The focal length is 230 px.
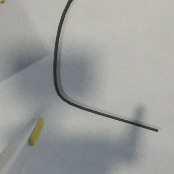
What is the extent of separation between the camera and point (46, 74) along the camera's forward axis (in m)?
0.238

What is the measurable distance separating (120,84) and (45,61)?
7.9cm

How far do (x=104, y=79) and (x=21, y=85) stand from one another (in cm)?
8.7

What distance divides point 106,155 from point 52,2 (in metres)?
0.185

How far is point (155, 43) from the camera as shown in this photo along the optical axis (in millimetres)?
210

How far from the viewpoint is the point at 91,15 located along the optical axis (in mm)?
205

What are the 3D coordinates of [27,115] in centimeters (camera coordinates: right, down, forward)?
(-6.7, 3.2, 26.6)

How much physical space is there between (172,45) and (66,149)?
174 millimetres

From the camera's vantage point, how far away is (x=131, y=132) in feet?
0.864

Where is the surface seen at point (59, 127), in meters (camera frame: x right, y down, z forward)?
(-0.031, 0.047, 0.270)

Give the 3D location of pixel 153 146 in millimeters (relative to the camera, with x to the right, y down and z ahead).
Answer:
(80, 72, 270)

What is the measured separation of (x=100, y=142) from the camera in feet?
0.903

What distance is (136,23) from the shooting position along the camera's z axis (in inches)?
8.02

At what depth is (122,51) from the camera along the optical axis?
0.713 ft

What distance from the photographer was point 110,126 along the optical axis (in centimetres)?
26.2

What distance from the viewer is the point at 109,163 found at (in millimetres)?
290
